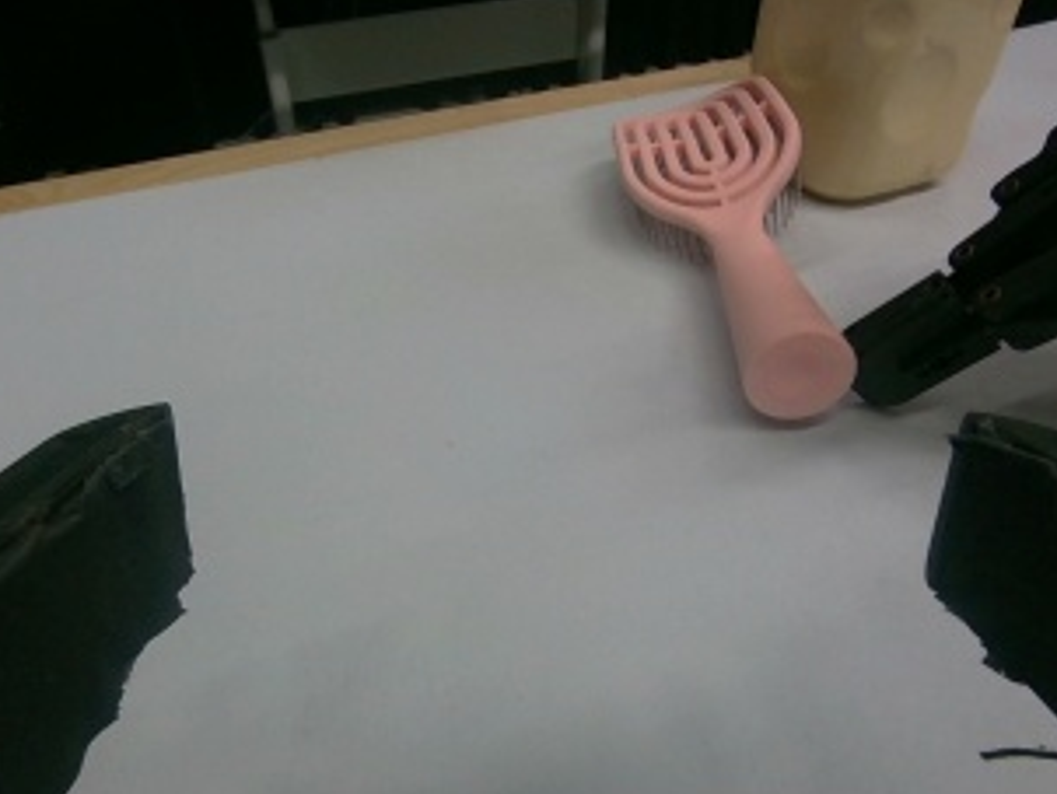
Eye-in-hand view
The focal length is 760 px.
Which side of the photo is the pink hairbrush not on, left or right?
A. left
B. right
A
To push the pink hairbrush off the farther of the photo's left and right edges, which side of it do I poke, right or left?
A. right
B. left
A
